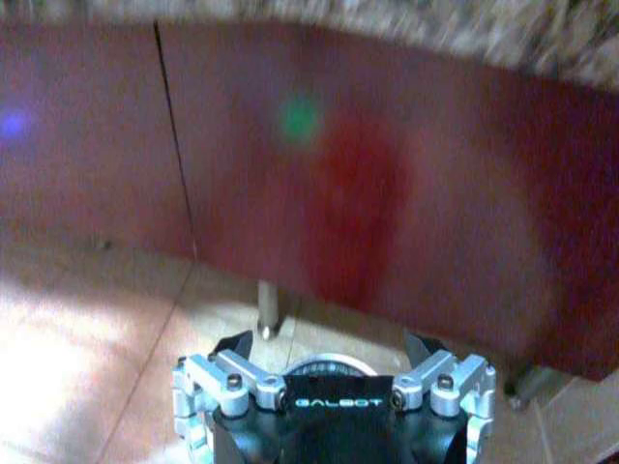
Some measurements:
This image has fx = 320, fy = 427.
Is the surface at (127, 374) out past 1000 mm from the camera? No.
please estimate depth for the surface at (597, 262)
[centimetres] 43.5
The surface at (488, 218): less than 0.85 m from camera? Yes.
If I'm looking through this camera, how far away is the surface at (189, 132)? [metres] 0.463
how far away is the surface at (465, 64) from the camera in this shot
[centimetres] 34.3
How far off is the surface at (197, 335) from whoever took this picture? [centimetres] 75.2
